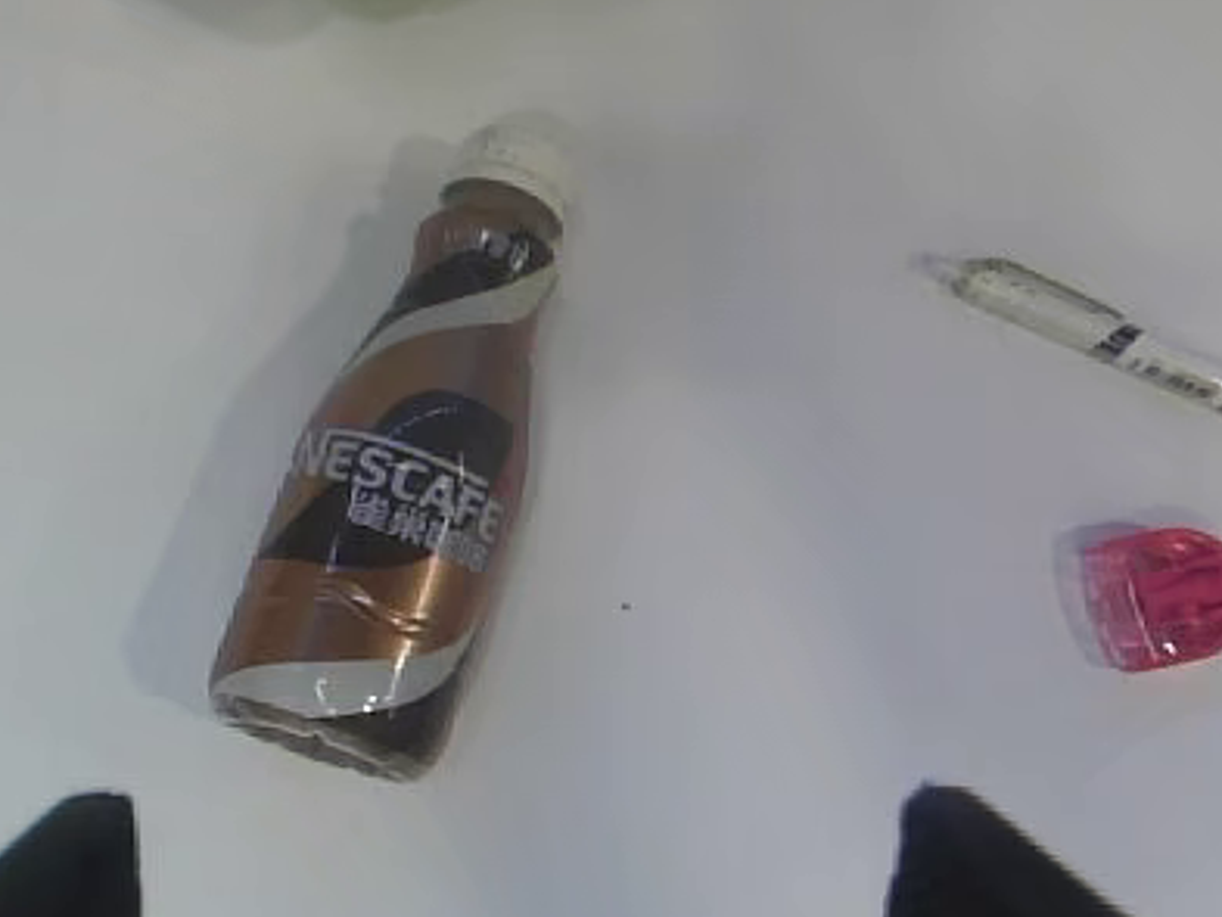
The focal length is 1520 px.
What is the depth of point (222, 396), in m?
0.41
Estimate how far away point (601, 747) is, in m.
0.40
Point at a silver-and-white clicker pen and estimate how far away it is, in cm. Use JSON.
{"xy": [996, 284], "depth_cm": 43.7}
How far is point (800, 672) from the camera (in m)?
0.41
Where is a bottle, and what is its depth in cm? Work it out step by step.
Pixel: (359, 617)
Edge pixels: (325, 399), (524, 472)
Size in pixels = √((524 − 325)² + (472 − 399)²) = 212 px
True size ≈ 5.1 cm
Depth = focal length × true size ÷ size in pixels = 1520 × 5.1 ÷ 212 = 36.6 cm
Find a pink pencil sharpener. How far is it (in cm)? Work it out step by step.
Pixel: (1167, 595)
Edge pixels: (1156, 528), (1183, 662)
Size in pixels = √((1183 − 1156)² + (662 − 528)²) = 137 px
True size ≈ 3.7 cm
Depth = focal length × true size ÷ size in pixels = 1520 × 3.7 ÷ 137 = 41.1 cm
